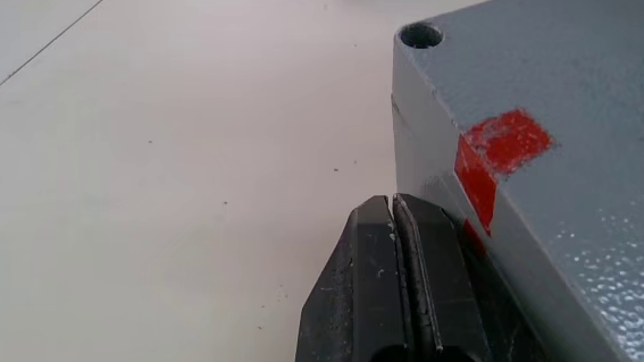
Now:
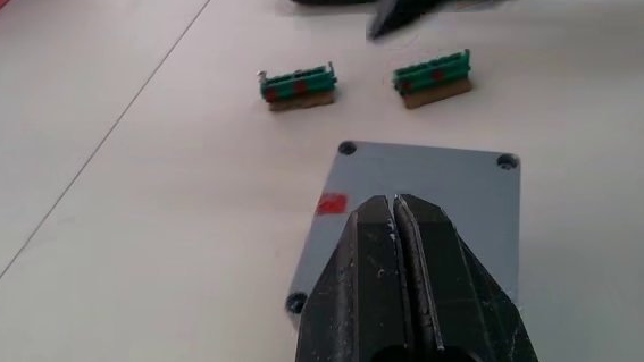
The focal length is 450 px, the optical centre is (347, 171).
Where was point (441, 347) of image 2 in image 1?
on the gripper
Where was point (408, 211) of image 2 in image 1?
on the gripper
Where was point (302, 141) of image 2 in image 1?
[380, 25]
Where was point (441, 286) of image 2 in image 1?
on the gripper
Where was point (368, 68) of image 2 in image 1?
out of view
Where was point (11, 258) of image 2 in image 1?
out of view
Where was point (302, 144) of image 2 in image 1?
[380, 29]
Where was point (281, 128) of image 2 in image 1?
[349, 7]
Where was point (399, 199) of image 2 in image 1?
on the gripper
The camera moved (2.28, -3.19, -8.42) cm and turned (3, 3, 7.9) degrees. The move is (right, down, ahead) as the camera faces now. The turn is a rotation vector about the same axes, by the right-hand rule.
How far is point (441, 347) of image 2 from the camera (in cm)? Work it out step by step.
Same point in image 1: it moves with the camera, so can't triangulate
Depth ≈ 5.6 cm
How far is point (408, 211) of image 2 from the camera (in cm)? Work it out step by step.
Same point in image 1: it moves with the camera, so can't triangulate
Depth ≈ 7.9 cm
